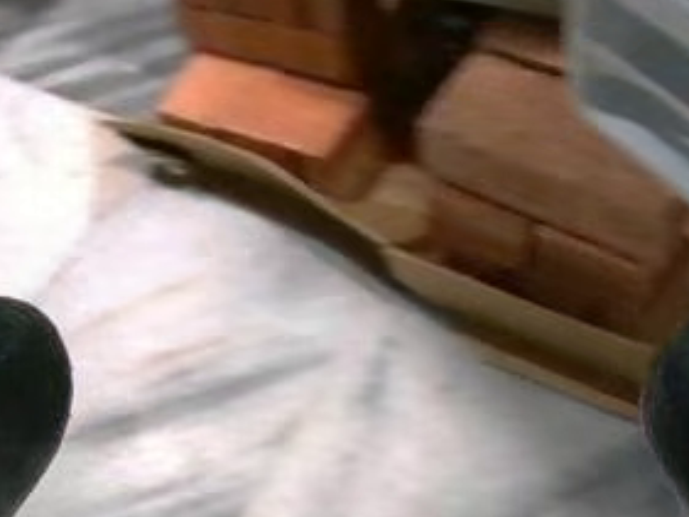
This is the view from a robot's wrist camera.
The spot at (442, 432) lies at roughly 0.833 m from the camera.
Between the spot at (449, 503) and the spot at (62, 74), the one closer to the camera is the spot at (449, 503).
Seen from the camera, the bricks at (481, 160) lies at a depth of 0.771 m.
